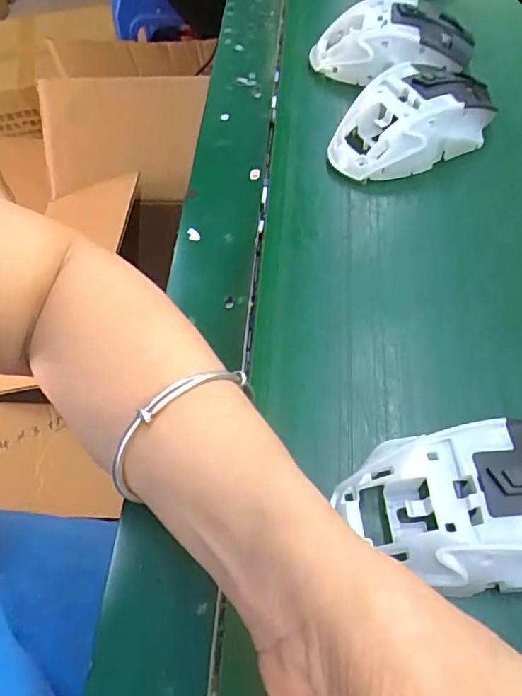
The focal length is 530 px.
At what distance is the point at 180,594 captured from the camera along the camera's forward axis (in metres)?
0.223

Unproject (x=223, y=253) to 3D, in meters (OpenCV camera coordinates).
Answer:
(-0.023, -0.057, 0.320)

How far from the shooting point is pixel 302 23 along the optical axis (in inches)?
18.40

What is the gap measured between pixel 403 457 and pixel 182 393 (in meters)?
0.095

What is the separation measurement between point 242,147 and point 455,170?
143 mm

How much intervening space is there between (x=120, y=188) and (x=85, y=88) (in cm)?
15.6

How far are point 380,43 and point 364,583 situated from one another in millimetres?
363

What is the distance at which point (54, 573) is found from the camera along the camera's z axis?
0.337 metres

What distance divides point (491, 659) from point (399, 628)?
0.027m

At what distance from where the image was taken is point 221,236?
328 mm

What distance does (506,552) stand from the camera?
20.1 centimetres

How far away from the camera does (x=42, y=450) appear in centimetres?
58.9

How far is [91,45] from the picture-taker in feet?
3.659

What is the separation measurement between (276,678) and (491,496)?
104 millimetres

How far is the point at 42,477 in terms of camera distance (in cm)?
56.1

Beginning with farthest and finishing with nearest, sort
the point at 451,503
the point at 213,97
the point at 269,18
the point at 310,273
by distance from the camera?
1. the point at 269,18
2. the point at 213,97
3. the point at 310,273
4. the point at 451,503

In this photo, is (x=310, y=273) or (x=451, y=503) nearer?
(x=451, y=503)

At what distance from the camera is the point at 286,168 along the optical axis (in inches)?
14.04

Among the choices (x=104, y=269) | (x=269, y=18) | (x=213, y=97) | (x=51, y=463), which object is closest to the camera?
(x=104, y=269)

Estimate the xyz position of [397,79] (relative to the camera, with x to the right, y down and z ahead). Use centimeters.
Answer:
(8.7, -17.0, 33.7)

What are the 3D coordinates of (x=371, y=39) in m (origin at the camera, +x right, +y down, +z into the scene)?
(0.078, -0.217, 0.376)

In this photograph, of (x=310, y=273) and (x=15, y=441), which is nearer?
(x=310, y=273)

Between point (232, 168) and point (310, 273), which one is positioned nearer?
point (310, 273)
